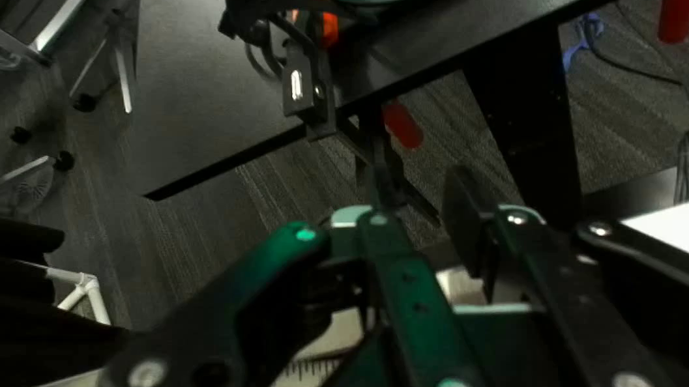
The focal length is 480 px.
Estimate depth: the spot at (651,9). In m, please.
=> about 1.128 m
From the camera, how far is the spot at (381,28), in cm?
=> about 36.2 cm
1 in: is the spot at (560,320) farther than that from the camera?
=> yep
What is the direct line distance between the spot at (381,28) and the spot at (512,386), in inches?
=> about 12.9 in
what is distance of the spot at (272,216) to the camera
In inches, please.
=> about 55.0 in
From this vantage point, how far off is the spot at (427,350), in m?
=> about 0.075 m
